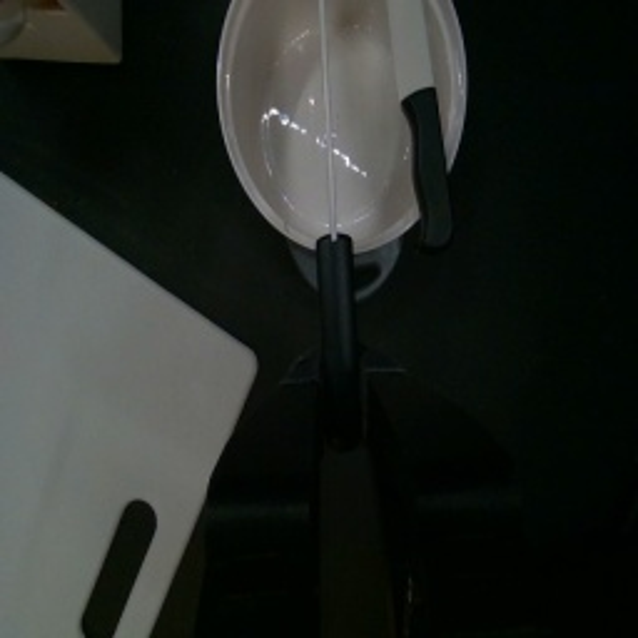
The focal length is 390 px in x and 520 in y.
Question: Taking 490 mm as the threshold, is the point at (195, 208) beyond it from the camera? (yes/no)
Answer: No

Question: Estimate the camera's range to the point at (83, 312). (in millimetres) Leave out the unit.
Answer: 238

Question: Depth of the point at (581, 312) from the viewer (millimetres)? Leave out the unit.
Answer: 235

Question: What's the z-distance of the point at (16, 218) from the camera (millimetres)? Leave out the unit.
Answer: 236

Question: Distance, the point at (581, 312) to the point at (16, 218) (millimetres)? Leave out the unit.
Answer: 346

